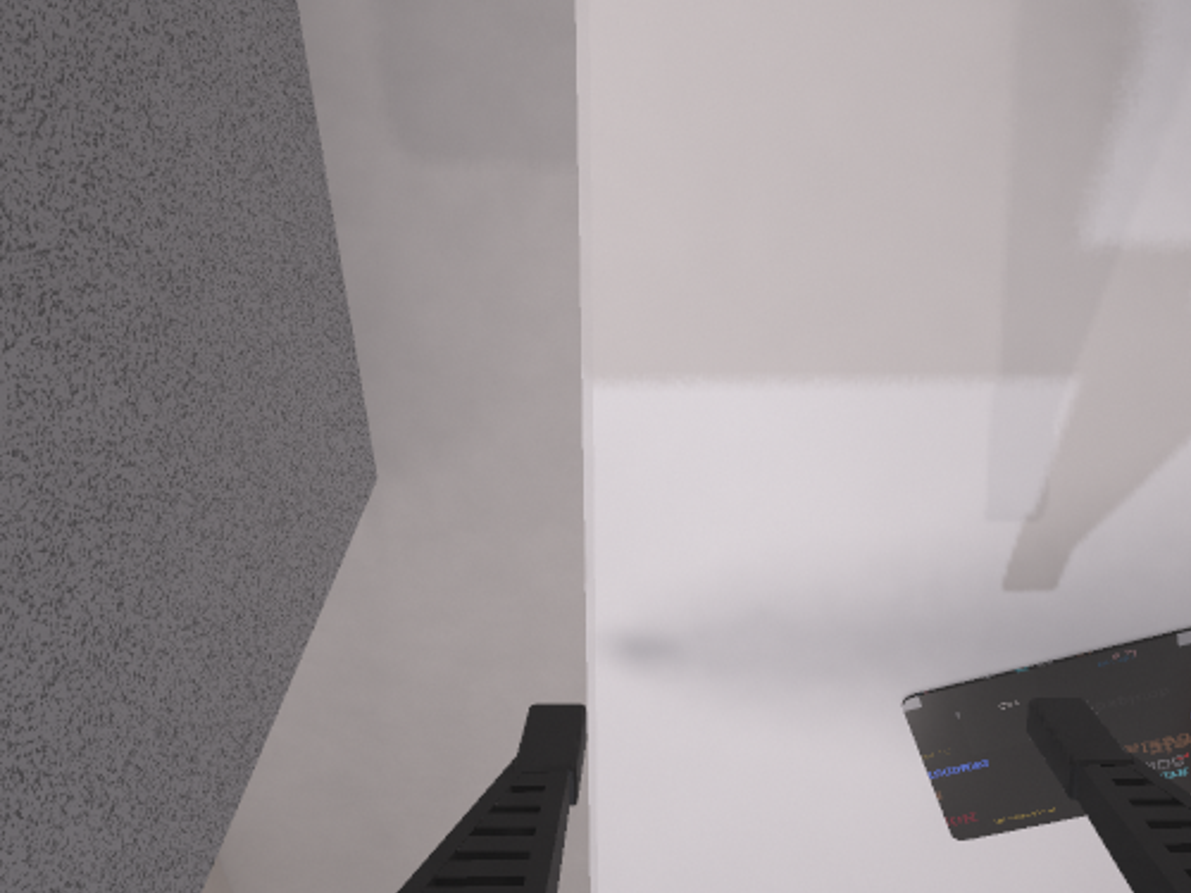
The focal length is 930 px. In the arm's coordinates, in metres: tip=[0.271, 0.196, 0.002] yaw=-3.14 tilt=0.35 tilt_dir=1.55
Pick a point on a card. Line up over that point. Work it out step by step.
Card: pixel (1158, 706)
Spot straight below the gripper: (791, 617)
Gap right in the image ≈ 0.077 m
Gap up in the image ≈ -0.025 m
Image right, in the arm's axes = (cos(yaw), sin(yaw)) = (cos(-3.14), sin(-3.14)) = (-1.000, -0.002)
Image up, in the arm's axes = (-sin(yaw), cos(yaw)) = (0.002, -1.000)
Move = gap right × image right + gap up × image up = 0.077 × (-1.000, -0.002) + (-0.025) × (0.002, -1.000) = (-0.077, 0.025) m
Goal = tip + move = (0.271, 0.196) + (-0.077, 0.025) = (0.194, 0.221) m
Length of the move = √((-0.077)² + 0.025²) = 0.081 m
Lined up before moving (within 0.02 m)? 0.081 ≥ 0.02, so no
